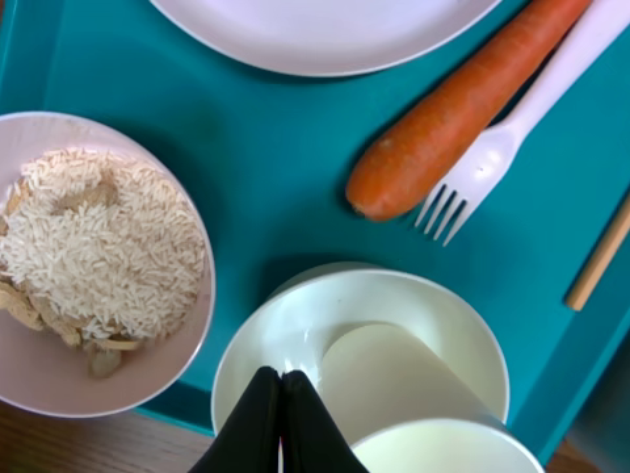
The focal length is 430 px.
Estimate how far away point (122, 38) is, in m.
0.183
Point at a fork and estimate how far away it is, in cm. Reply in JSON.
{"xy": [462, 188], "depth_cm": 18.9}
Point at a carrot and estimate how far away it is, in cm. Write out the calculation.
Position in the image: (416, 151)
Edges: (445, 80), (490, 120)
Apparent size = √((490 - 445)² + (120 - 80)²) = 60 px
Real size ≈ 2.4 cm
Depth = focal length × real size / apparent size = 430 × 2.4 / 60 = 17.2 cm
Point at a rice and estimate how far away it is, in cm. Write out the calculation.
Position in the image: (110, 258)
Edges: (53, 308), (160, 172)
Apparent size = √((160 - 53)² + (308 - 172)²) = 173 px
Real size ≈ 7.3 cm
Depth = focal length × real size / apparent size = 430 × 7.3 / 173 = 18.1 cm
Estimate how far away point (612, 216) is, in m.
0.199
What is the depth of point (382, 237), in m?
0.202
